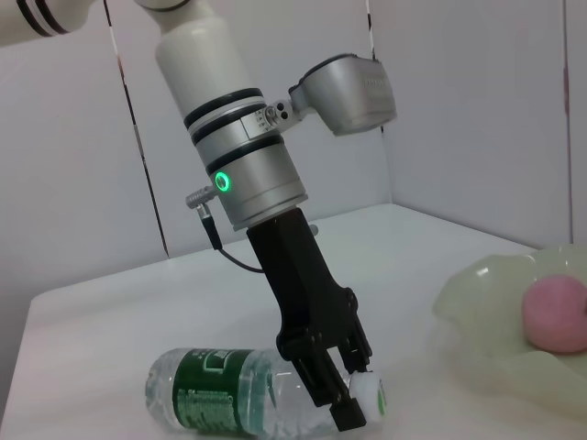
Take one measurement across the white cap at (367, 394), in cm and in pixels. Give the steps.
True span ≈ 3.2 cm
Endpoints: (364, 373), (371, 421)
Span in pixels = √((371 - 364)² + (421 - 373)²) = 49 px
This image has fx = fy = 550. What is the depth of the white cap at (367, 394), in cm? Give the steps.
Distance = focal length · true span / span in pixels = 550 · 3.2 / 49 = 35.9 cm
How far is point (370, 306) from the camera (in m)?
0.599
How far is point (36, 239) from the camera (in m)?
0.817
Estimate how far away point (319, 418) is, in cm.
38.7
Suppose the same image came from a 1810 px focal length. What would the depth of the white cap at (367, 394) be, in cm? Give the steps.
Distance = focal length · true span / span in pixels = 1810 · 3.2 / 49 = 118.2 cm
